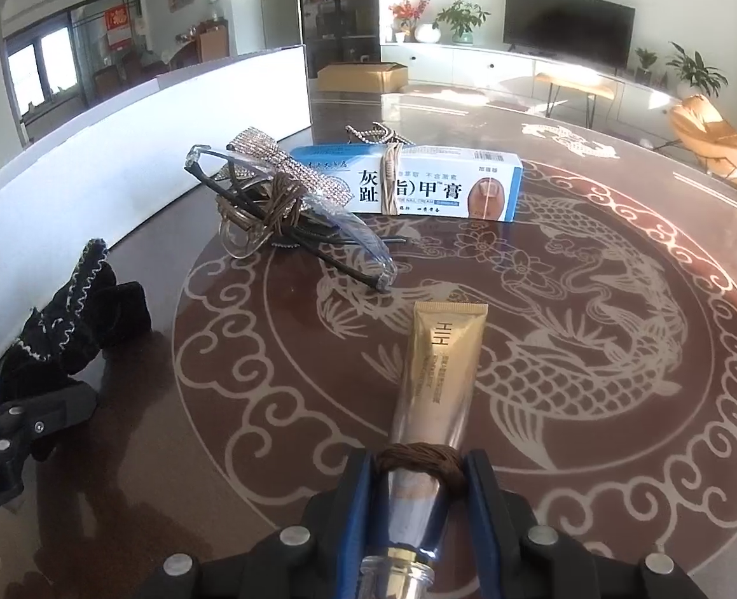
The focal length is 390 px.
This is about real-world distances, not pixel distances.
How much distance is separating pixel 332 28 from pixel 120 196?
3420mm

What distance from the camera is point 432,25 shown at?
2.404 m

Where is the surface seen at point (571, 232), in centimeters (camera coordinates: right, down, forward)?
(12.8, -4.8, 22.6)

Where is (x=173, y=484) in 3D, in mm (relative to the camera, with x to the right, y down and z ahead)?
(-76, 66, 123)

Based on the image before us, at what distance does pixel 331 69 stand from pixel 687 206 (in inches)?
118.64

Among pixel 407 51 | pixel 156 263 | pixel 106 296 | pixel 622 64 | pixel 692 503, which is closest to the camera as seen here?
pixel 692 503

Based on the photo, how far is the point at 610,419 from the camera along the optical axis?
0.415 feet

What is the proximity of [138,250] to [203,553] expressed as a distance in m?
0.226

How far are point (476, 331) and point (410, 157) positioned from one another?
0.125 meters

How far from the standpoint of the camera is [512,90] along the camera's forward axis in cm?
233.0

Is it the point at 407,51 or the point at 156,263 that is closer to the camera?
the point at 156,263

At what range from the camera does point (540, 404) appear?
0.445 ft

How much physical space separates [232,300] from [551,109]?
8.899ft

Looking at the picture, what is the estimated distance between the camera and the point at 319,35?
9.525ft

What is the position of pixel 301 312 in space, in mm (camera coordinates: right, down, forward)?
(-32, 6, 185)

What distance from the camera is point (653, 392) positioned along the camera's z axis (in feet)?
0.435

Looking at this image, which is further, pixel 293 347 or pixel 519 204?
pixel 519 204

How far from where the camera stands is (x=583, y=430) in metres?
0.125

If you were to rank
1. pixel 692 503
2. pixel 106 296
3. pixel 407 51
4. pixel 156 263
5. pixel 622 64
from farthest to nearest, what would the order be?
pixel 407 51, pixel 622 64, pixel 156 263, pixel 106 296, pixel 692 503

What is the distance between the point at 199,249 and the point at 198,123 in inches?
5.58

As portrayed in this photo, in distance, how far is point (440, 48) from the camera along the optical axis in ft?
7.983

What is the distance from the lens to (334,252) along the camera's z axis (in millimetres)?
219
